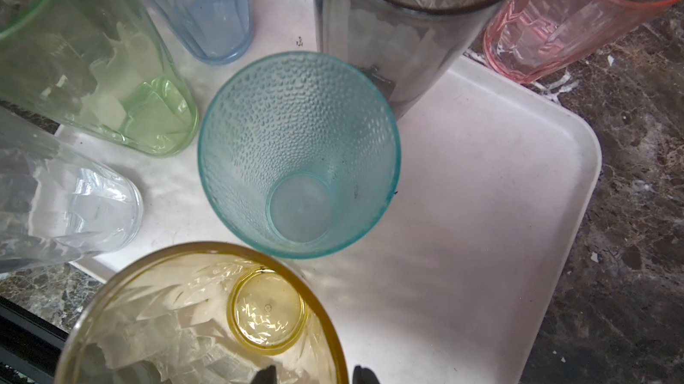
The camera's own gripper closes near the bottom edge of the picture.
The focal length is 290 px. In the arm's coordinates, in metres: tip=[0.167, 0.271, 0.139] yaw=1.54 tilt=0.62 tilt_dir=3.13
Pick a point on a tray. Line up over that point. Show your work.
Tray: pixel (434, 294)
Where the gripper would land: (315, 315)
Error right in the picture ≈ 0.091 m
Error up in the picture ≈ 0.016 m
Picture right, in the arm's axes = (cos(yaw), sin(yaw)) = (cos(1.54), sin(1.54)) = (0.031, 1.000)
Picture up, in the arm's axes = (-sin(yaw), cos(yaw)) = (-1.000, 0.031)
Move = error right * picture right + error up * picture up = 0.091 * (0.031, 1.000) + 0.016 * (-1.000, 0.031) = (-0.013, 0.091) m
Goal = tip + move = (0.167, 0.271) + (-0.013, 0.091) = (0.154, 0.362) m
Length of the move = sqrt((-0.013)^2 + 0.091^2) = 0.092 m
Lined up before the move (within 0.02 m)? 0.092 >= 0.02, so no
